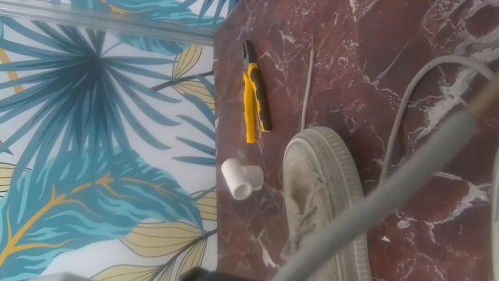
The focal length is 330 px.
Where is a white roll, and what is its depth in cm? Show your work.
Location: (242, 175)
Edges: (236, 158), (251, 193)
Size in the image = sqrt((251 - 236)^2 + (193 - 158)^2) = 38 px
True size: about 5.9 cm
Distance = focal length * true size / size in the image = 330 * 5.9 / 38 = 51.2 cm
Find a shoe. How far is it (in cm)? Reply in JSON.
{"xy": [320, 173], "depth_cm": 34.4}
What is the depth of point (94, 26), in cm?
76.2
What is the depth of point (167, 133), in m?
0.789
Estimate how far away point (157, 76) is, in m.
0.812
